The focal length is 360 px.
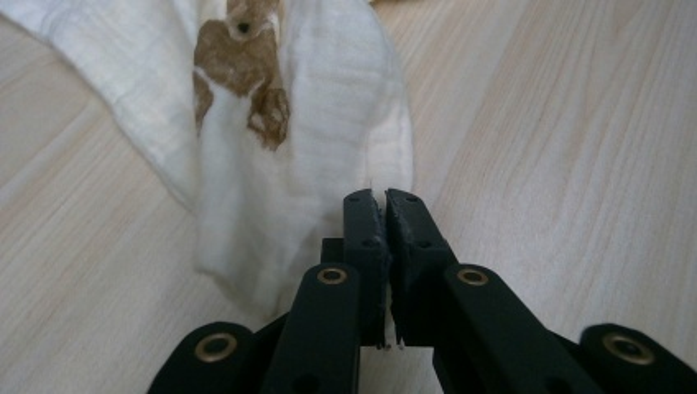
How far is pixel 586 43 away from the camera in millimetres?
150

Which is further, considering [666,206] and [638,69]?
[638,69]

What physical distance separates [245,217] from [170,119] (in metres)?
0.057

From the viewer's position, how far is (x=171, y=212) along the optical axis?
11.5 centimetres

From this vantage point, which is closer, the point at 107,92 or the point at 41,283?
the point at 41,283

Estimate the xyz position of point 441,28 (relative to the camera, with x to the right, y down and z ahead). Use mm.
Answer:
(38, -70, 148)

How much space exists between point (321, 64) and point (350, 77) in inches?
0.41

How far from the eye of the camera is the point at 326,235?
0.097m

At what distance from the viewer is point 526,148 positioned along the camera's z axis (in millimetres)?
130

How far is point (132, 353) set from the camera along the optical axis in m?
0.100

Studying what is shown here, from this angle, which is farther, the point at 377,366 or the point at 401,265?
the point at 377,366

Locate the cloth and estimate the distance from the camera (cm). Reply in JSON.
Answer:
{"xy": [288, 164], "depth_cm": 10.0}

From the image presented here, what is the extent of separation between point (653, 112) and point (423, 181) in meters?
0.101

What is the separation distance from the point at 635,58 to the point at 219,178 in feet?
0.565

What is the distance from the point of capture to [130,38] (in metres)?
0.138

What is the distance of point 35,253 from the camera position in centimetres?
10.8

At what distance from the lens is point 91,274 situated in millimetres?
107

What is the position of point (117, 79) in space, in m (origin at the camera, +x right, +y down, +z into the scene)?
(-0.085, -0.044, 0.131)
